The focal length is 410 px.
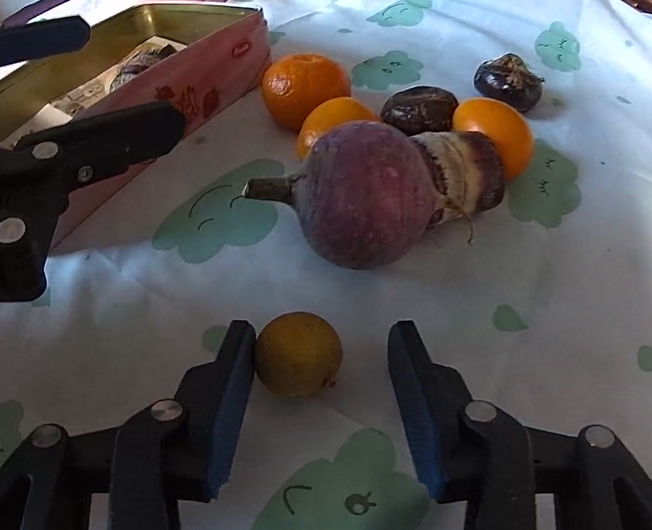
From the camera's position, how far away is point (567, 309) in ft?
0.450

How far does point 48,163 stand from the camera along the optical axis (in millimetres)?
81

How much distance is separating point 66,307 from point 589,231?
0.229 m

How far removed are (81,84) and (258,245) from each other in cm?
24.8

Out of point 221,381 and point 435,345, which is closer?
point 221,381

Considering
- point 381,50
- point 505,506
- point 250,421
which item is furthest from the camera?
point 381,50

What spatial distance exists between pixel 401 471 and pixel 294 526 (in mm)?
34

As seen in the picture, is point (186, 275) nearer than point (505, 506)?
No

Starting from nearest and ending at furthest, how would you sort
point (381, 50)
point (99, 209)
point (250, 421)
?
point (250, 421)
point (99, 209)
point (381, 50)

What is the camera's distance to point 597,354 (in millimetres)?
124

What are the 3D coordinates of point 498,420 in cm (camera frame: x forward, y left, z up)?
(7.5, -3.5, -3.3)

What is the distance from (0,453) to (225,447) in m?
0.106

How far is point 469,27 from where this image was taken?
0.295m

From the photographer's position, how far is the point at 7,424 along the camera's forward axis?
112 millimetres

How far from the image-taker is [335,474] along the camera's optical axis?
10.9 centimetres

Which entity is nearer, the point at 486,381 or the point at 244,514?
the point at 244,514

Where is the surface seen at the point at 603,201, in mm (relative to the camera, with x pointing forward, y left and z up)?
(170, -138, 28)

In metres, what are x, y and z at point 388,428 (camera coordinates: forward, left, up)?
(0.117, -0.019, -0.050)

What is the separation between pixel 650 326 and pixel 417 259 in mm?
104

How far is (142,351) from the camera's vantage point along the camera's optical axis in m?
0.135

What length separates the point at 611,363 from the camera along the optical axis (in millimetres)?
122

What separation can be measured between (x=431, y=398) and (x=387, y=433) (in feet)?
0.125

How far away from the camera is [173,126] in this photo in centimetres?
11.6
